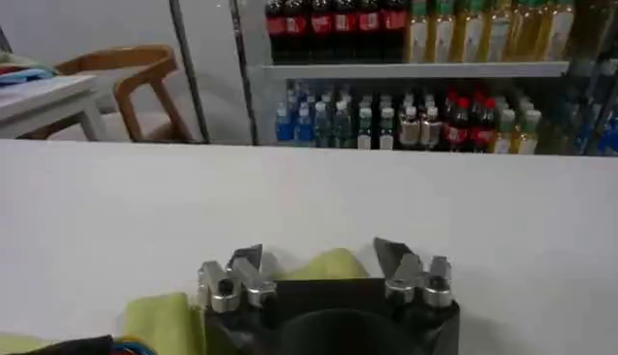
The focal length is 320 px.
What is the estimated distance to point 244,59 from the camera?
0.988 meters

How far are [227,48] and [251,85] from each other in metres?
0.802

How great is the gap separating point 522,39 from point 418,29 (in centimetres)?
28.3

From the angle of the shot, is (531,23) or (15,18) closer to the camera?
(531,23)

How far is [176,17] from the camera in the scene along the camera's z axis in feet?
5.441

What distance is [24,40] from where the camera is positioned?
79.54 inches

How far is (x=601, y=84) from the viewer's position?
80.6 cm

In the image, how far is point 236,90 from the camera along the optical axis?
1832 mm

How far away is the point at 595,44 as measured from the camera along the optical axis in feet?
2.603

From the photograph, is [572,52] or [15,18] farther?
[15,18]

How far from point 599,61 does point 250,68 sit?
0.934 m

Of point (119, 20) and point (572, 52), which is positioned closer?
point (572, 52)

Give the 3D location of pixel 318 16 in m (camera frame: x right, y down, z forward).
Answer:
(0.029, -0.471, 0.947)

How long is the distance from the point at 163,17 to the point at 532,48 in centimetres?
167.6

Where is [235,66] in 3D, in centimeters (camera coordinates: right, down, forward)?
(-39.8, -59.6, 175.0)

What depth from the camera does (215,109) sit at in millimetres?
1934

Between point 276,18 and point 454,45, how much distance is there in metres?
0.527

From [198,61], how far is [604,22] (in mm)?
1696

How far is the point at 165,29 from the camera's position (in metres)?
1.731

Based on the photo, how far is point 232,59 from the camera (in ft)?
5.677

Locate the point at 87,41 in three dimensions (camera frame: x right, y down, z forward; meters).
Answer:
(-1.290, -0.791, 1.889)
